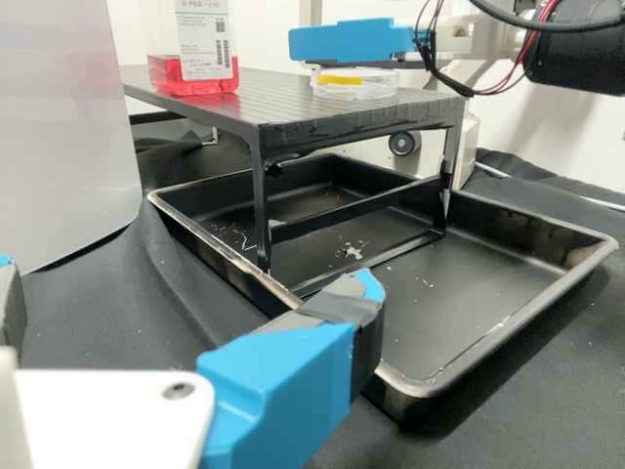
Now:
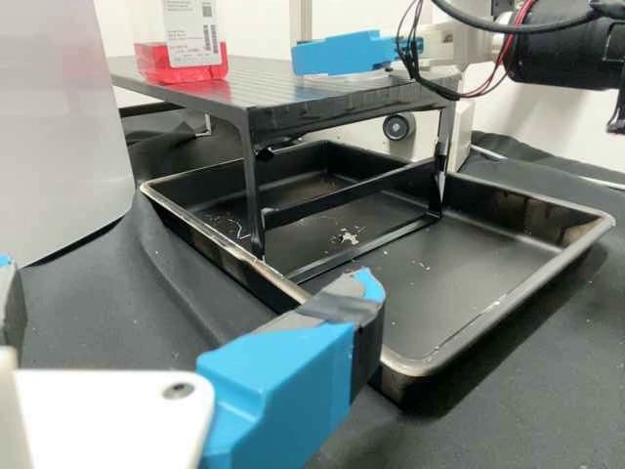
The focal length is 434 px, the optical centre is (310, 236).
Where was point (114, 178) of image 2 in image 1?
[122, 186]
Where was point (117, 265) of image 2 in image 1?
[123, 273]
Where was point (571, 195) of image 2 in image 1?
[575, 216]
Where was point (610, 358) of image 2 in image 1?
[612, 382]
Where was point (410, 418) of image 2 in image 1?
[412, 439]
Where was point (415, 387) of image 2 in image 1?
[418, 408]
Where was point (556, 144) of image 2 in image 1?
[561, 161]
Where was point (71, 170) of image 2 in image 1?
[81, 178]
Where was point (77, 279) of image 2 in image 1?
[83, 287]
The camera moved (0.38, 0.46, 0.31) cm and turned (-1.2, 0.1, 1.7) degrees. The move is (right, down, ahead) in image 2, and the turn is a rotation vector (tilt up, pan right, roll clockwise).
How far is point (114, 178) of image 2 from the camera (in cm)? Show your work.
Match in image 1: (122, 186)
Lens distortion: small
Corrected for the turn = (122, 186) rotated by (1.2, -0.1, -1.7) degrees = (119, 182)
Parallax in x = 119 - 114 = 5 px, too small to triangulate
Depth ≈ 47.7 cm
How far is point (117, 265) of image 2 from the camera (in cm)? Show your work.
Match in image 1: (123, 273)
Lens distortion: small
Corrected for the turn = (123, 273) rotated by (1.2, -0.1, -1.7) degrees = (123, 269)
Parallax in x = 123 - 117 = 6 px, too small to triangulate
Depth ≈ 41.2 cm
